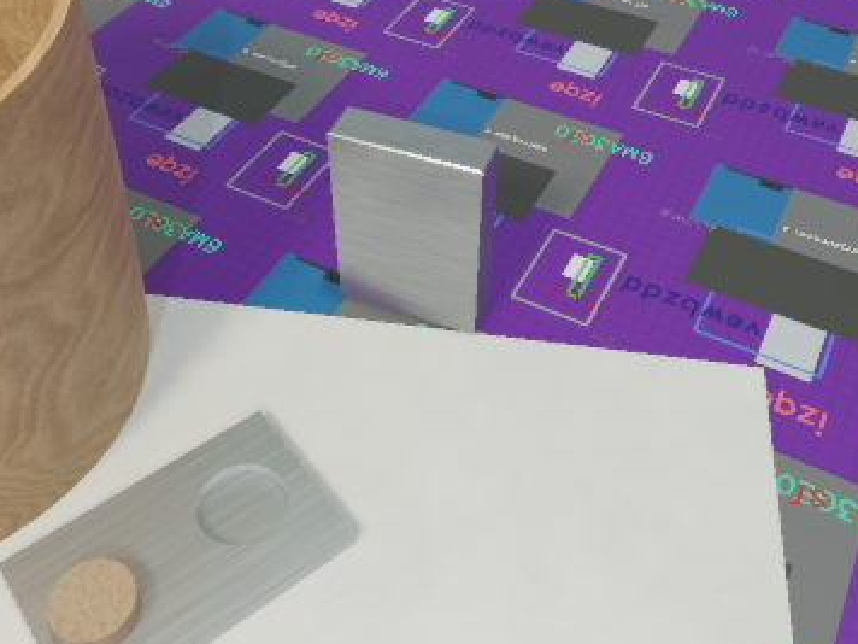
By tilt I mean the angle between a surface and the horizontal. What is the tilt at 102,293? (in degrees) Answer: 87
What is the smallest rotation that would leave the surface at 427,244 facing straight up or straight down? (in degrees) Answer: 90
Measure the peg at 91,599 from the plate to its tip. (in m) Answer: 0.01
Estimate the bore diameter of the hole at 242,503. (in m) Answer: 0.04
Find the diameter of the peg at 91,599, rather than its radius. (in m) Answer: 0.03
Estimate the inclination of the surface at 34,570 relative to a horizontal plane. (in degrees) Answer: 0
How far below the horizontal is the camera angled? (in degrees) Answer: 49
